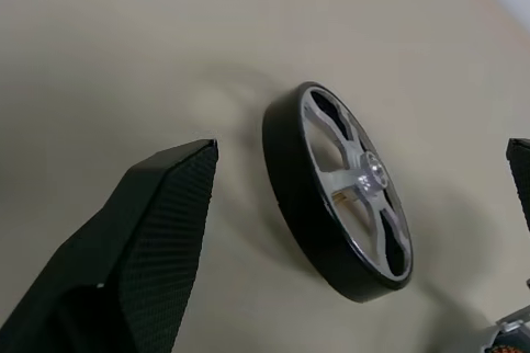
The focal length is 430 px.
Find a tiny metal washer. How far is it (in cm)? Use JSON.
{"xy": [353, 242], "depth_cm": 13.4}
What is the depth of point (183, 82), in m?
0.162
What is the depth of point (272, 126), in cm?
14.9
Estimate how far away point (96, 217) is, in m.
0.065
